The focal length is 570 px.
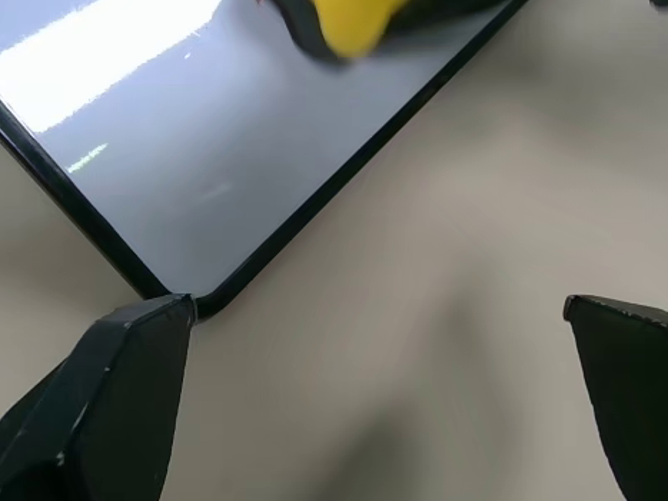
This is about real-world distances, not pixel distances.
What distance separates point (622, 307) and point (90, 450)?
0.08 metres

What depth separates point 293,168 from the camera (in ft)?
0.47

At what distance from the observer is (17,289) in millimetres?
124

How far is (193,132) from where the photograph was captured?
128 mm

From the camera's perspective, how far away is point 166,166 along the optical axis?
12.3 cm

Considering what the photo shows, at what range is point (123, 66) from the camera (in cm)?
12.1

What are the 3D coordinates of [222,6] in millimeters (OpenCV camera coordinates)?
(-26, -58, 134)

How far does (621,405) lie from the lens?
0.278 feet

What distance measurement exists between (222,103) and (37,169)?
4.3cm

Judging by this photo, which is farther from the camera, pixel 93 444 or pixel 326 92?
pixel 326 92

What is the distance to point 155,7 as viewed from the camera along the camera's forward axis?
0.410 ft

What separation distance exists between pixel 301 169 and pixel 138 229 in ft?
0.15

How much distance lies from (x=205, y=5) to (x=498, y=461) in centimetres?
12.3

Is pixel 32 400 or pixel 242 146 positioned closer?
pixel 32 400

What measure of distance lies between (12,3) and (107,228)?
0.05 m

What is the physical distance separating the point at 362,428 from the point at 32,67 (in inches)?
3.95

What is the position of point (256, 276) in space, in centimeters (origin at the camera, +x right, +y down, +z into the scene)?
(-1.9, 0.7, 13.7)

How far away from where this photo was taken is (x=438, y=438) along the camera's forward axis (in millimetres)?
124

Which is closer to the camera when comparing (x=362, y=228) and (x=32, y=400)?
(x=32, y=400)

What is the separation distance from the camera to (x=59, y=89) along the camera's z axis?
0.11 metres

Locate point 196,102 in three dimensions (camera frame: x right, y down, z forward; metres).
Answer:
(-0.031, -0.034, 0.129)
